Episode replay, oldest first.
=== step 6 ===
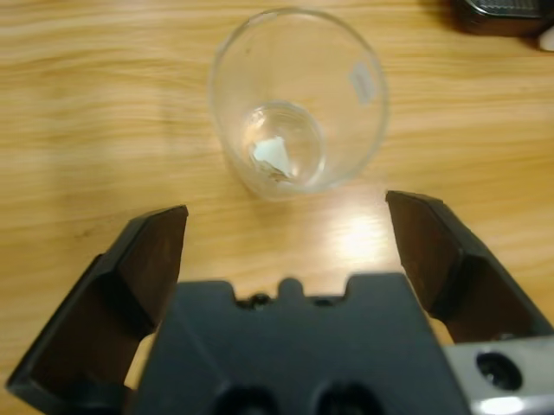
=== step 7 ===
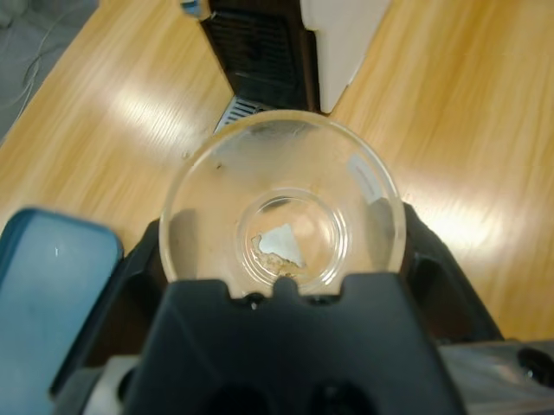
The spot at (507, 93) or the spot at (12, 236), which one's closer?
The spot at (507, 93)

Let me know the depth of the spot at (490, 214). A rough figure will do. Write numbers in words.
Twenty-one centimetres

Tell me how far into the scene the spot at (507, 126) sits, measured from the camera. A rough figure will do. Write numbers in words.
Twenty-three centimetres

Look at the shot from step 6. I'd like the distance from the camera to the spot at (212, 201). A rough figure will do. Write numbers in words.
Eighteen centimetres

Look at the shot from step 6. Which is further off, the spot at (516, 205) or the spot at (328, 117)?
The spot at (516, 205)

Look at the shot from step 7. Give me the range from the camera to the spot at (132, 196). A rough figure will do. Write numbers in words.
Twenty-eight centimetres

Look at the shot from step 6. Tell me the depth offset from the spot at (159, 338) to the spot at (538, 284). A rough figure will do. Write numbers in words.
Seventeen centimetres

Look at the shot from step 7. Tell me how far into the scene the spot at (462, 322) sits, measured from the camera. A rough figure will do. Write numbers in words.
Seven centimetres

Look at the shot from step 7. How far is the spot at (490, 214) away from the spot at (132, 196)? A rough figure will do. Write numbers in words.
Thirty-five centimetres

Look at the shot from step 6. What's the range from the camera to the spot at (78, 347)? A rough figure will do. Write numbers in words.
Six centimetres

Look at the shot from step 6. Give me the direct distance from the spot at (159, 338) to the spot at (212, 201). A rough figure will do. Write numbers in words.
Fourteen centimetres

